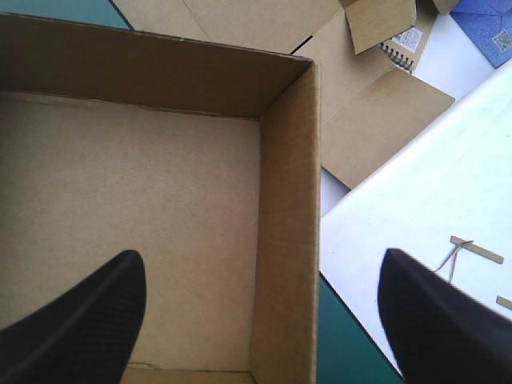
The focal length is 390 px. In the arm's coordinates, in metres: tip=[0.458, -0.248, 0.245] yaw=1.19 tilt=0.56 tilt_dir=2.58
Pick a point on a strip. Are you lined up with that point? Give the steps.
Strip: pixel (456, 240)
Going straight down, the gripper lands at: (228, 259)
Error right in the image ≈ 0.199 m
Error up in the image ≈ 0.019 m
Image right, in the arm's axes = (cos(yaw), sin(yaw)) = (cos(1.19), sin(1.19)) = (0.372, 0.928)
Image up, in the arm's axes = (-sin(yaw), cos(yaw)) = (-0.928, 0.372)
Move = error right · image right + error up · image up = 0.199 · (0.372, 0.928) + 0.019 · (-0.928, 0.372) = (0.056, 0.192) m
New position = tip + move = (0.458, -0.248) + (0.056, 0.192) = (0.514, -0.056) m
Distance to move = √(0.056² + 0.192²) = 0.200 m
Lined up (within 0.02 m)? 0.200 ≥ 0.02, so no
